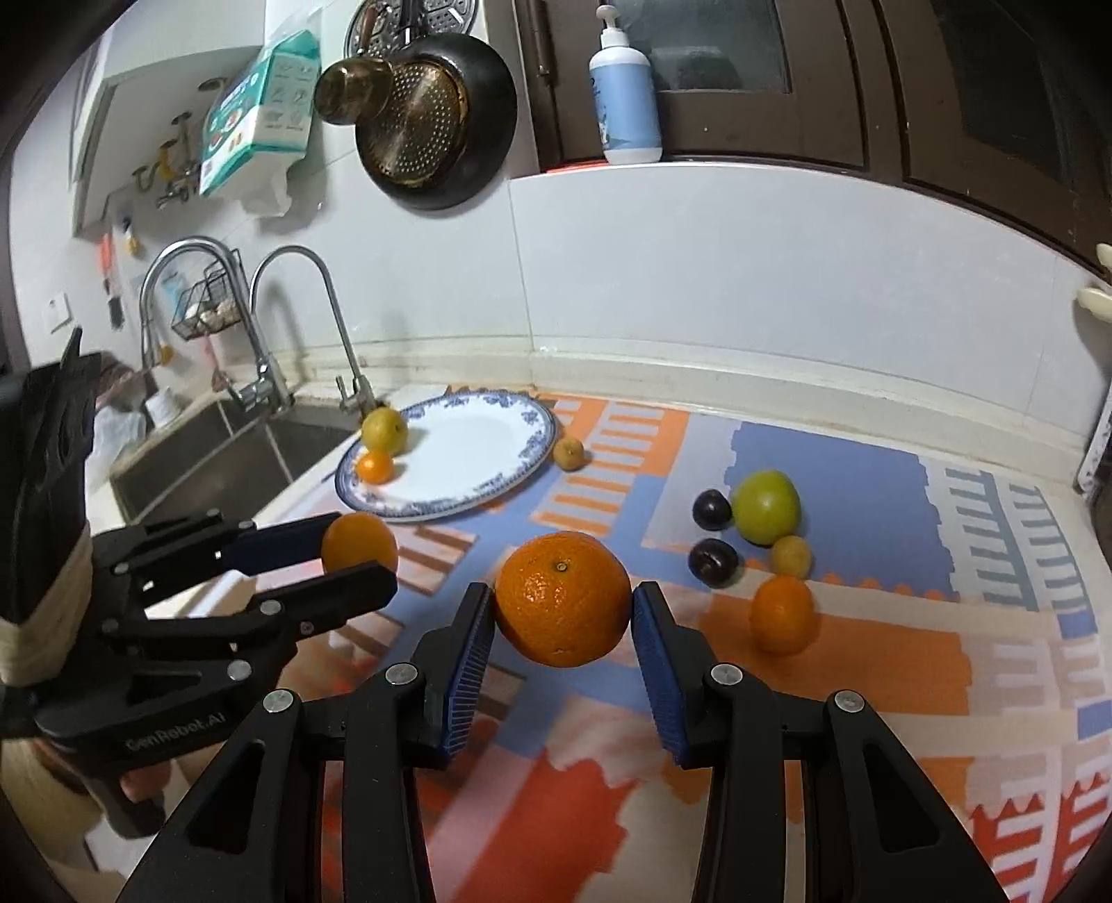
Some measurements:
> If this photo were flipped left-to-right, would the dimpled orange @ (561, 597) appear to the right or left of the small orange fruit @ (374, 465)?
left
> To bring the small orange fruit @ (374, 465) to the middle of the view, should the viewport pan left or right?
left
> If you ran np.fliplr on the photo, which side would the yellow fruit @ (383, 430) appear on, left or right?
right
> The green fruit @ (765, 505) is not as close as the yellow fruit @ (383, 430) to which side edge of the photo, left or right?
left
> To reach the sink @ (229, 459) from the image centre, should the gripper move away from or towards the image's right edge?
away from
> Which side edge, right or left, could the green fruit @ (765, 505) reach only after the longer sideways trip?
left
